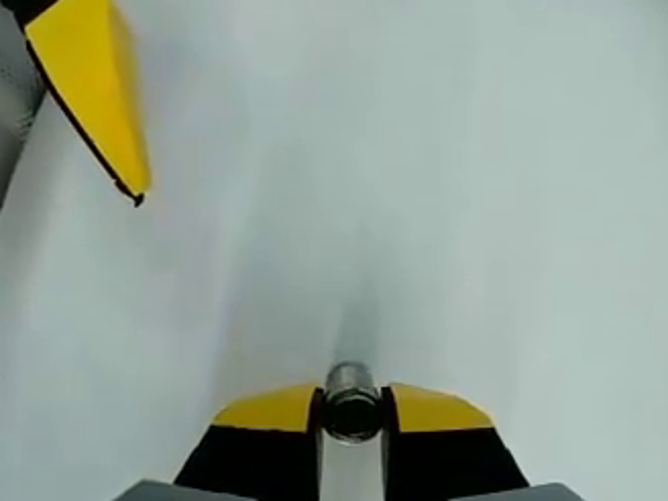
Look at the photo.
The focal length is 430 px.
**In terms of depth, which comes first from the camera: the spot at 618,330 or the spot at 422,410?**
the spot at 422,410

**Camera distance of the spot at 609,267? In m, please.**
approximately 0.164 meters

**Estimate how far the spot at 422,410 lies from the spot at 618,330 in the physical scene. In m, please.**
approximately 0.123 meters

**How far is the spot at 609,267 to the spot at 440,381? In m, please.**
approximately 0.092 meters

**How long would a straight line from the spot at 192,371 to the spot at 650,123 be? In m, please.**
approximately 0.251 meters

